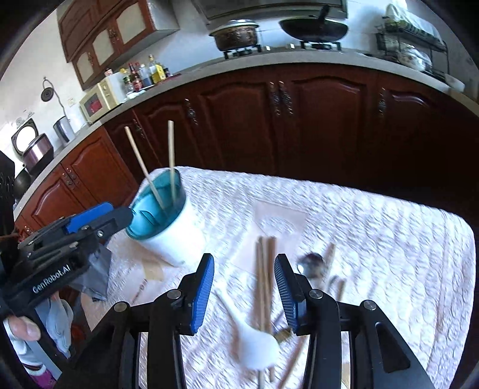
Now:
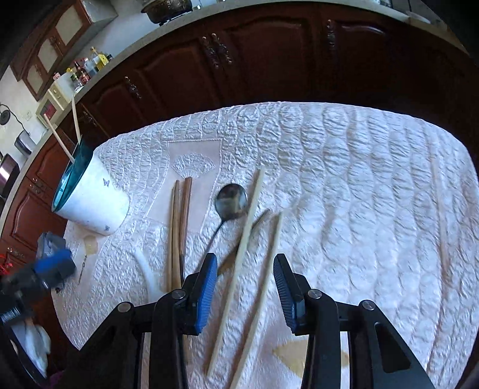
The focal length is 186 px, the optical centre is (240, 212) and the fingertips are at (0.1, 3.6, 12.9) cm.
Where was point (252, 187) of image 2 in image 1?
[326, 256]
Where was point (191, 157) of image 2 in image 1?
[276, 219]
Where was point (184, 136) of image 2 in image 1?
[272, 199]
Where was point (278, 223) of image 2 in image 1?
[343, 286]
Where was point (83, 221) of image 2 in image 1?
[163, 253]
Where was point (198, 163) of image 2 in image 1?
[282, 226]
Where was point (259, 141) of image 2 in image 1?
[336, 222]
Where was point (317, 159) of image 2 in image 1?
[373, 243]
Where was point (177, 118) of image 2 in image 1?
[265, 178]
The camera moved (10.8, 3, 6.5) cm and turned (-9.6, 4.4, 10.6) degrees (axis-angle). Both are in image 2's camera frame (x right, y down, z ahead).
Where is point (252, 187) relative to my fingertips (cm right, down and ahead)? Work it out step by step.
Match in image 1: (326, 256)
Lens distortion: too large to triangulate
Depth ~ 21.8 cm
Right of the camera ~ 1.3 cm
Down from the camera ~ -3.1 cm
Offset = (right, down, depth) - fingertips = (1.3, -3.1, 21.8) - (0.1, 3.6, 12.9) = (1.2, -6.7, 8.9) cm
Between the fingers? no
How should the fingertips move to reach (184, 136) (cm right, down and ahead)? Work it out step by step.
Match in image 1: (272, 199)
Lens distortion: too large to triangulate
Depth ~ 25.8 cm
Right of the camera ~ -8.6 cm
Down from the camera ~ -11.7 cm
Offset = (right, down, depth) - fingertips = (-8.6, -11.7, 25.8) - (0.1, 3.6, 12.9) = (-8.7, -15.3, 12.9) cm
Between the fingers? no
